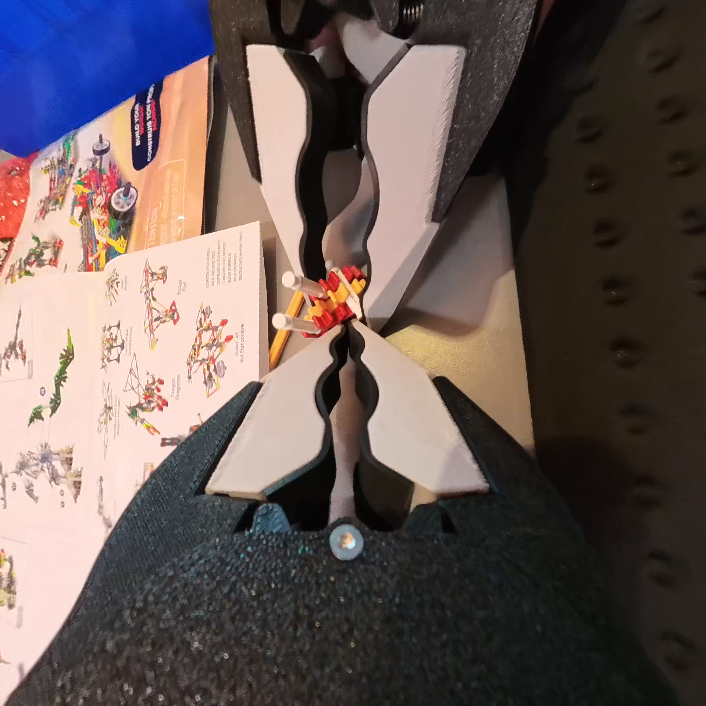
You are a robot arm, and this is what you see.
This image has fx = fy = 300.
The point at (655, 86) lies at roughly 10.7 centimetres from the camera.
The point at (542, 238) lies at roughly 11.7 centimetres from the camera.
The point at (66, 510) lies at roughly 20.3 centimetres from the camera.
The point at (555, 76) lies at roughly 12.1 centimetres from the camera.
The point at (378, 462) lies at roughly 6.9 centimetres from the camera.
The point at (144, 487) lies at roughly 6.5 centimetres from the camera.
